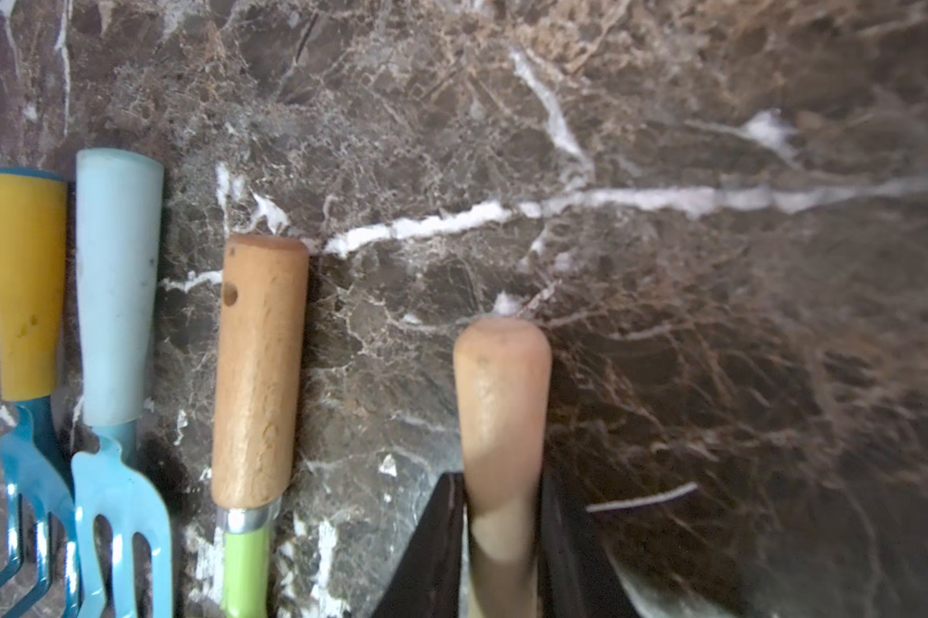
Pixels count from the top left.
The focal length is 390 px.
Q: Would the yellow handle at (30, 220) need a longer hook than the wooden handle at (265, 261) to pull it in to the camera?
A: Yes.
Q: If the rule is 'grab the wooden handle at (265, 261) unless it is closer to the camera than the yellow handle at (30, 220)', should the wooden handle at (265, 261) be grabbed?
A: No.
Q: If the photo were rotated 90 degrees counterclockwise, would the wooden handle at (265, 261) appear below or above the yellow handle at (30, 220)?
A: Above.
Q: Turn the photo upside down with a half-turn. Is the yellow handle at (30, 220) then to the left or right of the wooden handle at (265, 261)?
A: Right.
